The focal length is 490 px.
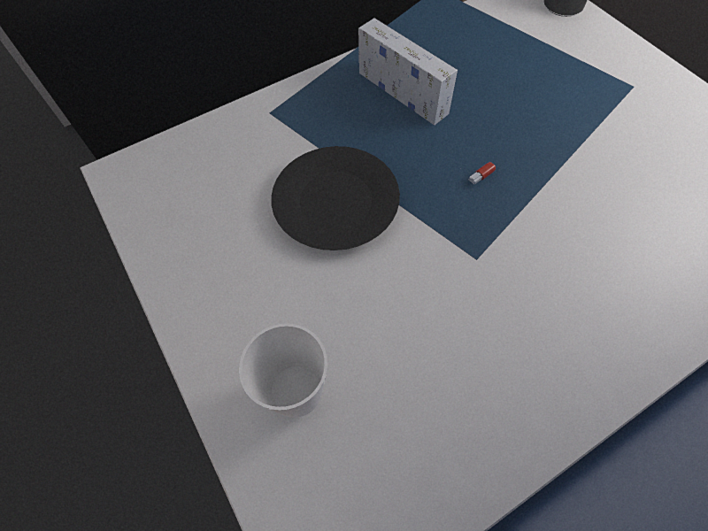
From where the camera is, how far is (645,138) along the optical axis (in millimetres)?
753

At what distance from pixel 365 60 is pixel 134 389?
1.226 m

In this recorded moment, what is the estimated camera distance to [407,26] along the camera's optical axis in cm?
89.5

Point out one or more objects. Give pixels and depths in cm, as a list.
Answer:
- plate [335,198]: 70.5 cm
- cup [284,369]: 58.5 cm
- box [406,71]: 74.1 cm
- plug [482,173]: 70.9 cm

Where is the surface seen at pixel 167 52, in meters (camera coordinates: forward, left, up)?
(1.003, 0.384, 0.438)

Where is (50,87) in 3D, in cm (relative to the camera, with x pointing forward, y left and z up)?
(92.9, 57.8, 34.0)

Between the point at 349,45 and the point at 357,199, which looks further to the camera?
the point at 349,45

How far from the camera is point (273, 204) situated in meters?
0.688

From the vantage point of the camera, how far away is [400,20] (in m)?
0.902

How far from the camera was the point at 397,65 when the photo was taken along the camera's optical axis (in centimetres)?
74.7

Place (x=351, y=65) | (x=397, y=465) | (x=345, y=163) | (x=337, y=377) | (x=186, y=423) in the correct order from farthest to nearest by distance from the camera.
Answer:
(x=186, y=423)
(x=351, y=65)
(x=345, y=163)
(x=337, y=377)
(x=397, y=465)

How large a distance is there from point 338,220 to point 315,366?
0.725ft

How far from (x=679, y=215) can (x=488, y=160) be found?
27.3 centimetres

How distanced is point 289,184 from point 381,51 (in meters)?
0.257

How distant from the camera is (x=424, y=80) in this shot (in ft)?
2.375

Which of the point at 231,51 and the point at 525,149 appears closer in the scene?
the point at 525,149

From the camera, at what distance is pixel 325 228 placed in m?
0.680

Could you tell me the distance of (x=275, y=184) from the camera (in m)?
0.705
